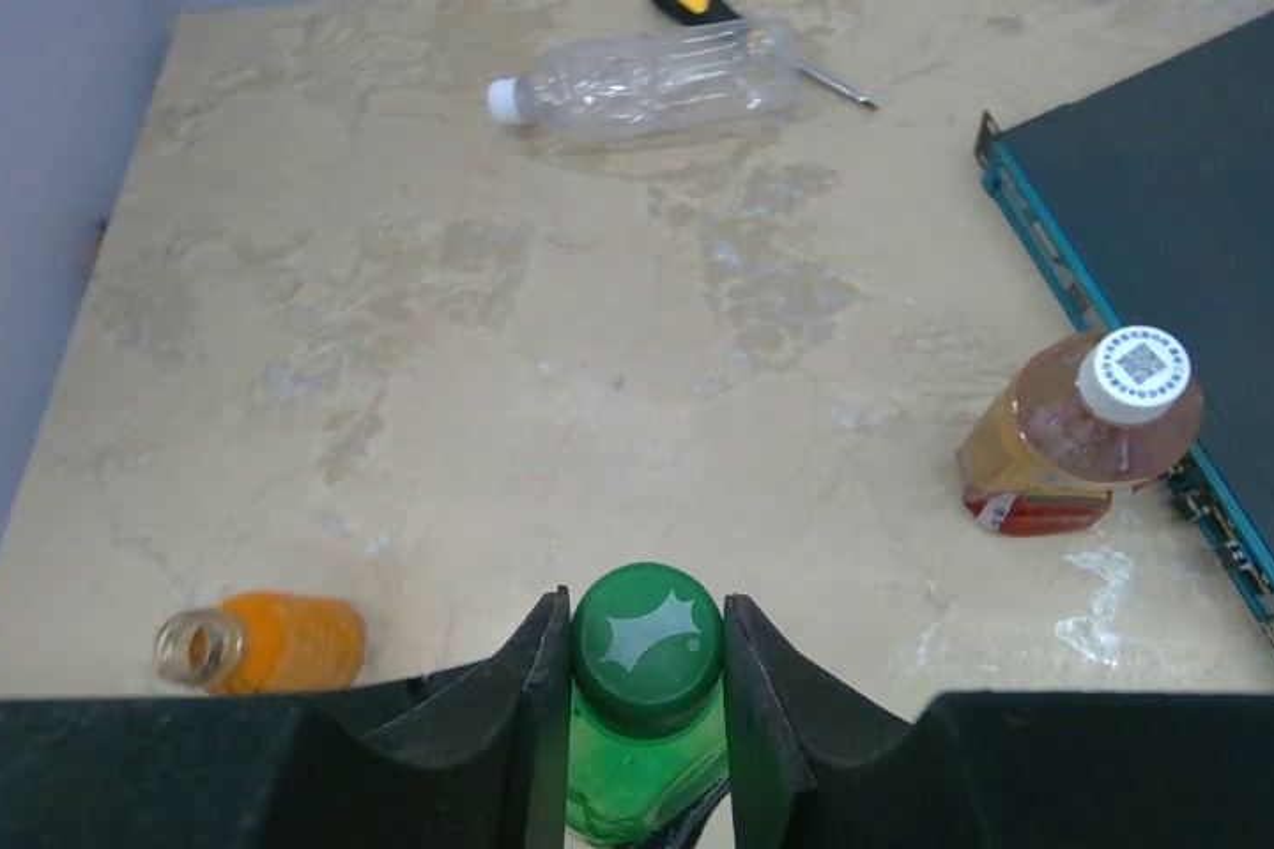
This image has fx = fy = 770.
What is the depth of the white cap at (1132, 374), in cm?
24.3
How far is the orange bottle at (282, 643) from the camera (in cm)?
43.5
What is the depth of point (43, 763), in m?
0.032
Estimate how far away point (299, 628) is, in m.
0.431
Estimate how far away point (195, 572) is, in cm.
53.4
